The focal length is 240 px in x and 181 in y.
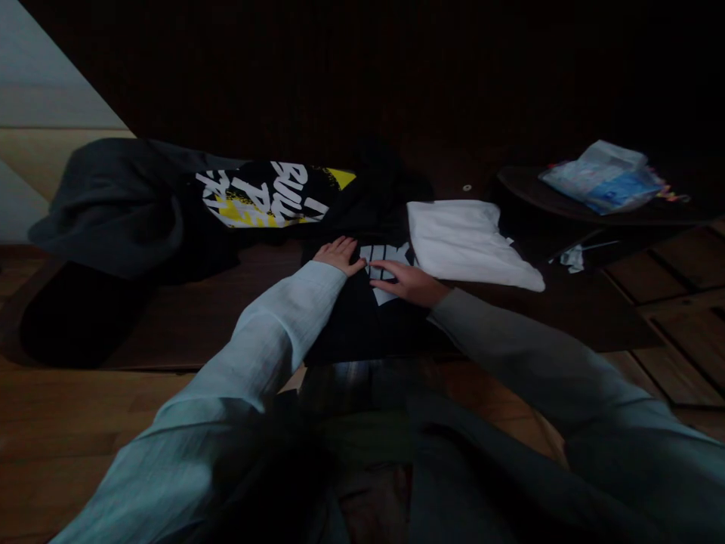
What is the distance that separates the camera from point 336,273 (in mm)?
386

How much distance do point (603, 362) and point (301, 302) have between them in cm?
35.3

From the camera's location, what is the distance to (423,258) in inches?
17.22

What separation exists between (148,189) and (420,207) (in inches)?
18.82

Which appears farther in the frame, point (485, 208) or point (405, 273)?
point (485, 208)

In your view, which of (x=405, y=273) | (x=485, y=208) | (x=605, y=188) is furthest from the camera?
(x=485, y=208)

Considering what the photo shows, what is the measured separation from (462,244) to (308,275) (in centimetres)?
31.1

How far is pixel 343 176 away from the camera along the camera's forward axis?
414 millimetres

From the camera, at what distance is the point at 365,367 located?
1.668ft

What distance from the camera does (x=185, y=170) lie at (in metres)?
0.39

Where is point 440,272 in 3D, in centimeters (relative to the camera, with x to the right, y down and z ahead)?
(13.9, 0.0, 41.5)

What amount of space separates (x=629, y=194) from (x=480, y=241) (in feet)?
0.72

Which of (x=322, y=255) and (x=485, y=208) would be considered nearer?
(x=322, y=255)

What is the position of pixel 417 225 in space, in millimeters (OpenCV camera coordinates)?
(115, -128, 489)

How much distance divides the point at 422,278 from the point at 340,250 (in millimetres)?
180

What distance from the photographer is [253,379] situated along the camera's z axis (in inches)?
9.32

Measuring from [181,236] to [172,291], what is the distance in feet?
0.39

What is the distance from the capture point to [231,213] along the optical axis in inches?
16.25

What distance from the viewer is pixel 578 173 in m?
0.41

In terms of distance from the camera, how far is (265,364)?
0.25 meters

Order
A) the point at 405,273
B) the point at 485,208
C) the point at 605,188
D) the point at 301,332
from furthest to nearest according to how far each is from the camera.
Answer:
1. the point at 485,208
2. the point at 605,188
3. the point at 405,273
4. the point at 301,332

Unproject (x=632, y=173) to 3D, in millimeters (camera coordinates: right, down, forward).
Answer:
(421, -203, 369)
